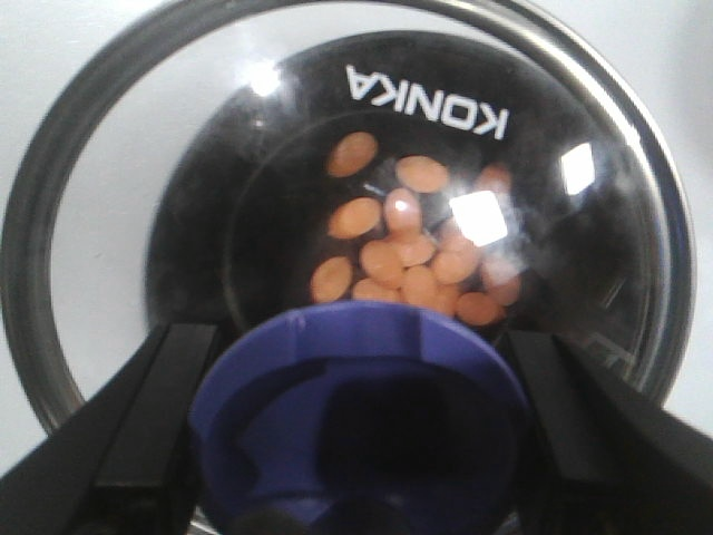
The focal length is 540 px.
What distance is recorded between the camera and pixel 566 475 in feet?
0.24

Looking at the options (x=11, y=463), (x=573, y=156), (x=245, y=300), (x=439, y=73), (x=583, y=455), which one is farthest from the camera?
(x=11, y=463)

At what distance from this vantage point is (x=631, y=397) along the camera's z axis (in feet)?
0.27

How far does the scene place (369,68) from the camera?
223 millimetres

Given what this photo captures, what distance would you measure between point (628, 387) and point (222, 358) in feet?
0.21

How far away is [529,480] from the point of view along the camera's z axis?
0.279 feet

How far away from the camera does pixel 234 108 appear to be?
21.5 centimetres

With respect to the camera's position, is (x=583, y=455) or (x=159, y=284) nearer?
(x=583, y=455)

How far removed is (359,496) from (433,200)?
16.1 centimetres

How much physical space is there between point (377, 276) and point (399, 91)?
0.08 meters

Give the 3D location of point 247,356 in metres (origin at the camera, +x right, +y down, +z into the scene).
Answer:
(-0.016, 0.017, 0.082)

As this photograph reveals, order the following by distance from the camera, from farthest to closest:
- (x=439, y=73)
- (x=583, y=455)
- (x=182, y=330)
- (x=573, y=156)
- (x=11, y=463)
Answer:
(x=11, y=463) → (x=439, y=73) → (x=573, y=156) → (x=182, y=330) → (x=583, y=455)

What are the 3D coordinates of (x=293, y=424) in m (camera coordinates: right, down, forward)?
(-0.010, 0.029, 0.087)

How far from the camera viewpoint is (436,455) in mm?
89

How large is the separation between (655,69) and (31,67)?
302mm

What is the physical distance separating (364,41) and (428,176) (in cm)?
6.4

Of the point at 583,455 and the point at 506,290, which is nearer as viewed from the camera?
the point at 583,455

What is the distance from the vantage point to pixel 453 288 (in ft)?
0.82

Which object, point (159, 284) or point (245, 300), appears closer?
point (159, 284)

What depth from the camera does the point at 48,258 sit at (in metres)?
0.16

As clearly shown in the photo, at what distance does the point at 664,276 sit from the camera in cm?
15.9

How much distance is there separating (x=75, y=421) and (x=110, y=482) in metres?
0.01

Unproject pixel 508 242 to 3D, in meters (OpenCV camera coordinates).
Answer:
(0.063, 0.000, 0.229)
